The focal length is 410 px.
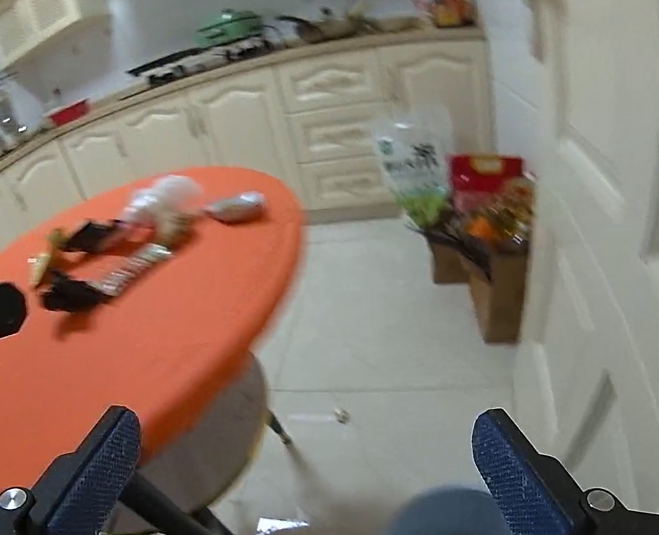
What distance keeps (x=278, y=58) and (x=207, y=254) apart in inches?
54.31

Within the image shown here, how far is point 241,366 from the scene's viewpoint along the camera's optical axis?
0.853 ft

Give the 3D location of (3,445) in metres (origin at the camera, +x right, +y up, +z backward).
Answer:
(-0.226, -0.121, -0.201)

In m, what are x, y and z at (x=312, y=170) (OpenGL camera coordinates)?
(-0.069, 0.417, -1.742)

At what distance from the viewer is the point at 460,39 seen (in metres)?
1.33

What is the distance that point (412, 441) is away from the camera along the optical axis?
3.000 feet

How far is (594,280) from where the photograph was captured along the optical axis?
1.459 ft

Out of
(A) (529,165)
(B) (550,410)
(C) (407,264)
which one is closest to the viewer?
(B) (550,410)

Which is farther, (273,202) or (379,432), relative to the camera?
(379,432)

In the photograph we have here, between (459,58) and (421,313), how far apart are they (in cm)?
96.4

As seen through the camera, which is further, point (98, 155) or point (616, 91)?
point (98, 155)

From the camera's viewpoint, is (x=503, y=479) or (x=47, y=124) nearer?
(x=503, y=479)

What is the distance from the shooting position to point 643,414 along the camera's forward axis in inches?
11.20

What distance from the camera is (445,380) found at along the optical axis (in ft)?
3.45

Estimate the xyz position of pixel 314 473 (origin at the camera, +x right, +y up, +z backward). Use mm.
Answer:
(-29, -477, -879)

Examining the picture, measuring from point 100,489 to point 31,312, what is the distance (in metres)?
0.36

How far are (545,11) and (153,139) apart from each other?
1.69 metres

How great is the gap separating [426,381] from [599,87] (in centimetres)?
86.8

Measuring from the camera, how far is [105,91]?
2076 millimetres

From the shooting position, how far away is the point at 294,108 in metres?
1.59

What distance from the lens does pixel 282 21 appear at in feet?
5.59

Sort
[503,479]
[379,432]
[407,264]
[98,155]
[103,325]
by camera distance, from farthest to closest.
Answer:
1. [98,155]
2. [407,264]
3. [379,432]
4. [103,325]
5. [503,479]

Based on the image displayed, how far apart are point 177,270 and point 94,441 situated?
28.3 centimetres
